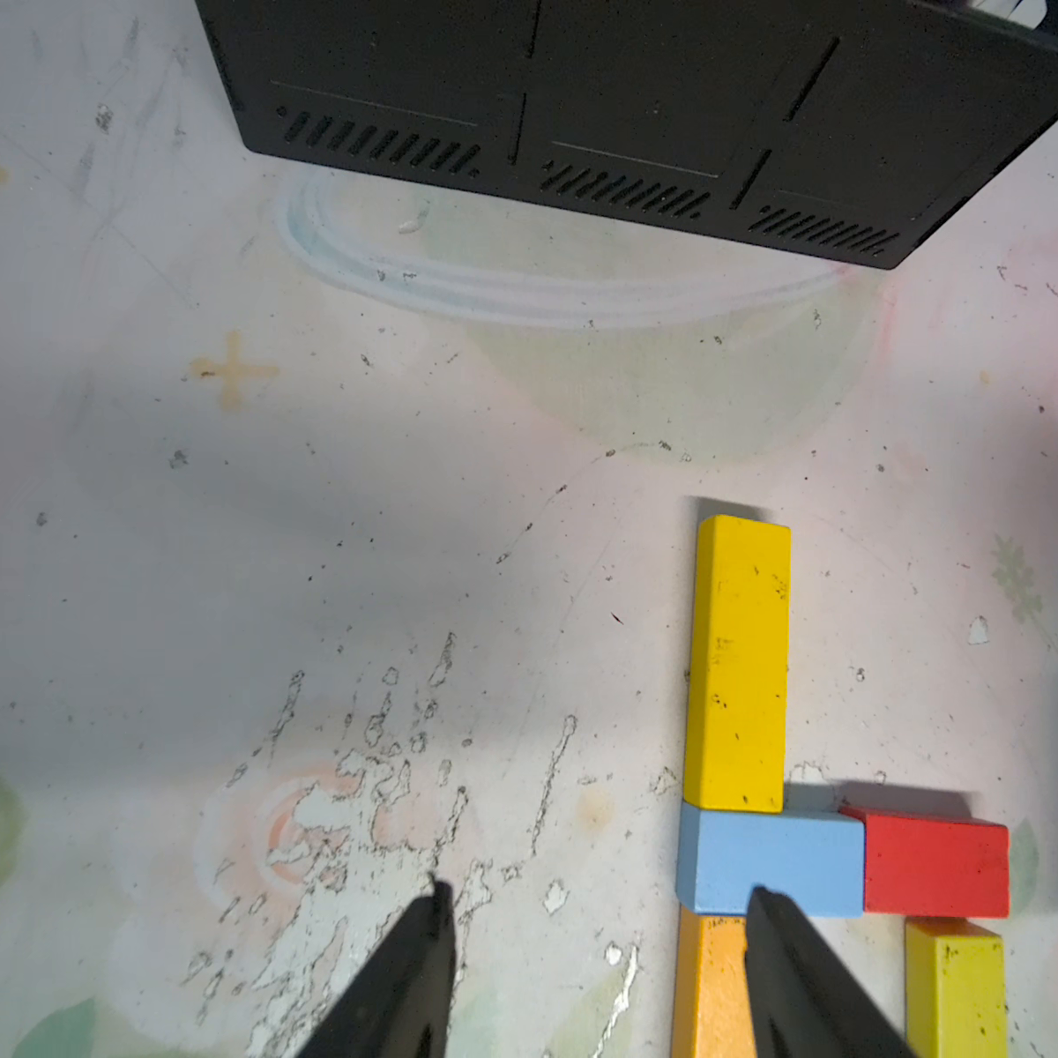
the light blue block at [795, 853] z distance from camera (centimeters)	19
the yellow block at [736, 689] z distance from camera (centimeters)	19
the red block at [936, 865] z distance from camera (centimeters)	20
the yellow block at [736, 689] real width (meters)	0.03
